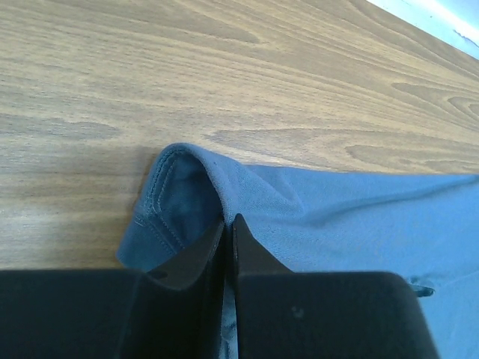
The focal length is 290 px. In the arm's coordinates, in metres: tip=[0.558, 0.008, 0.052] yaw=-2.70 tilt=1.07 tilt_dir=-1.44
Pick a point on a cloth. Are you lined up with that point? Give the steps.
Cloth: at (409, 226)
Where the gripper would land if lowered straight down: (204, 215)
Error right in the image: about 0.194 m
Error up in the image: about -0.012 m
Image right, in the arm's axes = (cos(yaw), sin(yaw)) = (cos(-2.70), sin(-2.70)) = (-0.904, -0.427)
Image up, in the arm's axes = (-sin(yaw), cos(yaw)) = (0.427, -0.904)
Move = error right * image right + error up * image up = 0.194 * (-0.904, -0.427) + (-0.012) * (0.427, -0.904) = (-0.180, -0.072) m
New position = tip + move = (0.558, 0.008) + (-0.180, -0.072) = (0.378, -0.064) m
Length of the move = sqrt((-0.180)^2 + (-0.072)^2) = 0.194 m
Lined up (within 0.02 m)? 0.194 >= 0.02, so no
